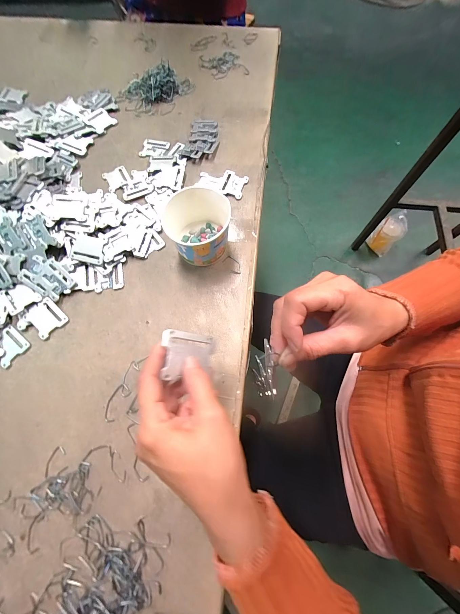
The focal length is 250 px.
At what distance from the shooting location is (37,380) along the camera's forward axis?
0.340 m

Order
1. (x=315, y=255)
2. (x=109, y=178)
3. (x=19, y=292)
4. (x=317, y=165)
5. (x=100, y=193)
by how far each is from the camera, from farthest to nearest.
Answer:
1. (x=317, y=165)
2. (x=315, y=255)
3. (x=109, y=178)
4. (x=100, y=193)
5. (x=19, y=292)

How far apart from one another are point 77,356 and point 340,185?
1.595 m

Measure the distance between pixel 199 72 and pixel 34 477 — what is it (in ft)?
2.528

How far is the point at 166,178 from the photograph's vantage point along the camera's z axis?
0.437 meters

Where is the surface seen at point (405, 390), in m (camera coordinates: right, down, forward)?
(0.198, 0.095, 0.281)

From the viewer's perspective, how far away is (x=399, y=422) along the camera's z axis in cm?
27.4

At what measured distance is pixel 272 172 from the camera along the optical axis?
1.488 meters

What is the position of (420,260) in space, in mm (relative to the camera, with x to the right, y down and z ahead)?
(1010, -247, 1320)

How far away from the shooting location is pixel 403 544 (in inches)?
11.01

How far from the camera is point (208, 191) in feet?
1.150

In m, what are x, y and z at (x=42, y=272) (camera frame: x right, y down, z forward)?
(-0.278, -0.050, 0.368)

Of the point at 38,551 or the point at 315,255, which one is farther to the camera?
the point at 315,255

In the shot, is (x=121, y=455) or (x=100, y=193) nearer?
(x=121, y=455)

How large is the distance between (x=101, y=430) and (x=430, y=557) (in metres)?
0.384

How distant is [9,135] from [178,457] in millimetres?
623

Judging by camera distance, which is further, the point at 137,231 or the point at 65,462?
the point at 137,231

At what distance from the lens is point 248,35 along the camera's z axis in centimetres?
57.7

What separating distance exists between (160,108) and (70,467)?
2.086 feet

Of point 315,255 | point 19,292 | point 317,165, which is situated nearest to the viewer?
point 19,292

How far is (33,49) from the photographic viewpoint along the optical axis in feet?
1.901

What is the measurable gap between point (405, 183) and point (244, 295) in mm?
948

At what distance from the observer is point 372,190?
4.715 ft
